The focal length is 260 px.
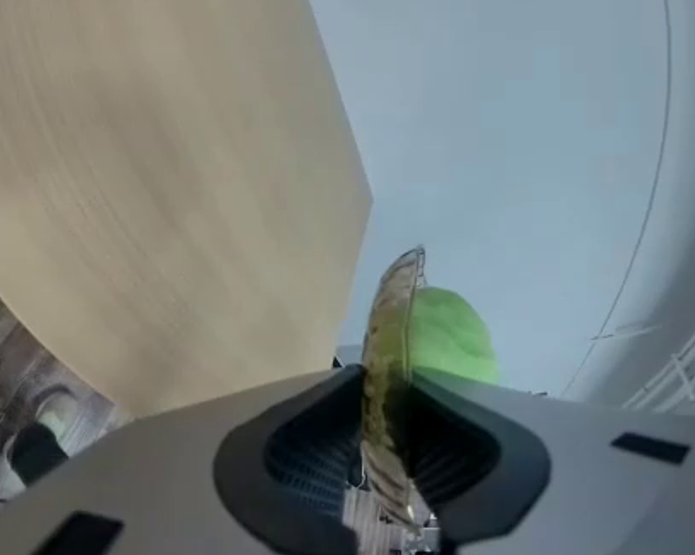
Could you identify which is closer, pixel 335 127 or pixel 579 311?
pixel 335 127

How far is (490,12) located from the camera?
1.568 feet

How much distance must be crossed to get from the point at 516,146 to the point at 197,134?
1004 mm

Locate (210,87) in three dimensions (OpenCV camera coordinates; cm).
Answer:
(-19.5, -25.2, 27.7)

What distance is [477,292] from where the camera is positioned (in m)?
1.306

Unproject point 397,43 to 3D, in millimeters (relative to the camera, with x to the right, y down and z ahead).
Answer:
(150, -752, 620)

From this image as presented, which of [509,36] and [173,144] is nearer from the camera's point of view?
[173,144]

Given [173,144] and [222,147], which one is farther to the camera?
[222,147]

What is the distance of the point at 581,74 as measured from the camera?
512 millimetres

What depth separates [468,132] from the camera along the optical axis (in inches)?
30.49

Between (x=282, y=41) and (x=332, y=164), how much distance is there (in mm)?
334

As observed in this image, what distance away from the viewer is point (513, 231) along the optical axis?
1.010m

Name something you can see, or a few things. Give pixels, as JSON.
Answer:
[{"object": "vegetable", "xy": [449, 335]}]

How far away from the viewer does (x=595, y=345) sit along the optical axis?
148.6 cm

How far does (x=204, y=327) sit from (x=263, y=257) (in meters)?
0.144

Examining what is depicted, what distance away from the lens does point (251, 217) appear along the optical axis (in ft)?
1.204

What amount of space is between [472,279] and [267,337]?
1.155m

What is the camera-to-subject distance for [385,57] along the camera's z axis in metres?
0.660
